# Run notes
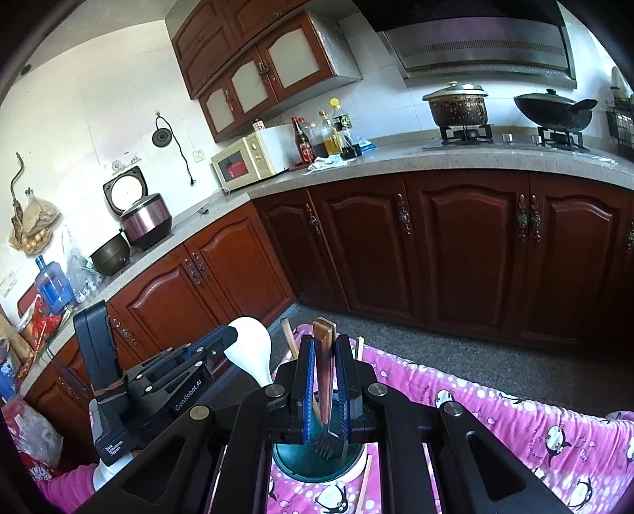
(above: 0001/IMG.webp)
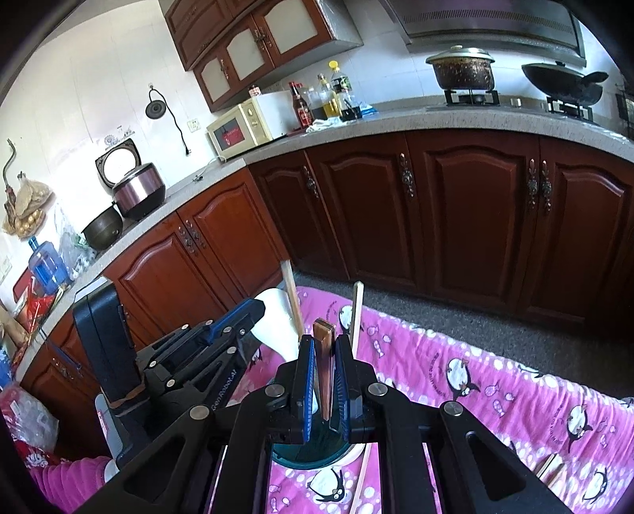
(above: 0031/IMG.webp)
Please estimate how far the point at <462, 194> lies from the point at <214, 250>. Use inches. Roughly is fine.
~40 in

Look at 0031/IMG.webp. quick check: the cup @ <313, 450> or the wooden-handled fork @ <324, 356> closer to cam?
the wooden-handled fork

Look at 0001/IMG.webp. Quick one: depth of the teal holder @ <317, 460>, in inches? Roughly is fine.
~9 in

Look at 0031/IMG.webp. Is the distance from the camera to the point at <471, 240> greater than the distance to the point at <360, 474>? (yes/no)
yes

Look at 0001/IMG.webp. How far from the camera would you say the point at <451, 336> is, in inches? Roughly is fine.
~38 in

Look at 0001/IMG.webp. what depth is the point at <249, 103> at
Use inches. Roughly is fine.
~43 in

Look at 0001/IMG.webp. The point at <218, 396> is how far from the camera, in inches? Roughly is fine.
~45 in

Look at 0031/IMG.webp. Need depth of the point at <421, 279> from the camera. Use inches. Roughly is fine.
~37 in

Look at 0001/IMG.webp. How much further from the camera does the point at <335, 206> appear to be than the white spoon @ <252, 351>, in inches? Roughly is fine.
~26 in

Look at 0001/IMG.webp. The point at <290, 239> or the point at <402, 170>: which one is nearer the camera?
the point at <402, 170>

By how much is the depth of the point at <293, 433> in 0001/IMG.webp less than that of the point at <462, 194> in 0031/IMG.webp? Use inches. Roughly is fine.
21 in

